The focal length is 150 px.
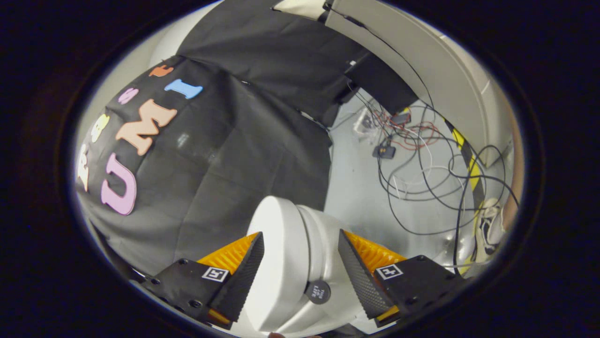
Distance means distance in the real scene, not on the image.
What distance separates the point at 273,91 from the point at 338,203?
3.041 feet

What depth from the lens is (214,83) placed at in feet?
2.324

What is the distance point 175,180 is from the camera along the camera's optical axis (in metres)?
0.500

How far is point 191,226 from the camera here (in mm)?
487

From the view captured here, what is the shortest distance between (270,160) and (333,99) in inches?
28.11

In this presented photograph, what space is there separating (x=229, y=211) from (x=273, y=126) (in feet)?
1.901

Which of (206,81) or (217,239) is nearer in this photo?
(217,239)

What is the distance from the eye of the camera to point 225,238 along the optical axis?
554 millimetres

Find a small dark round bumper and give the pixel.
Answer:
(317, 292)

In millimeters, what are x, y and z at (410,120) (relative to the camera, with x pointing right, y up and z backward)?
(369, 216, -408)

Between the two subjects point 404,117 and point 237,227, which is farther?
point 237,227

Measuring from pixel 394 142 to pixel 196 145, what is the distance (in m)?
0.843

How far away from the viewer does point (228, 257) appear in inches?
3.20

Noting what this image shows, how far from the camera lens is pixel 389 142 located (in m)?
0.471

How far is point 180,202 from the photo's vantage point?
0.492 meters

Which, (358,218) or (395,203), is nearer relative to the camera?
(395,203)

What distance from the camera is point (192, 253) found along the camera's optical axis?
0.439 meters

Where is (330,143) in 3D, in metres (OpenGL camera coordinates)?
(0.171, 0.235, -0.964)
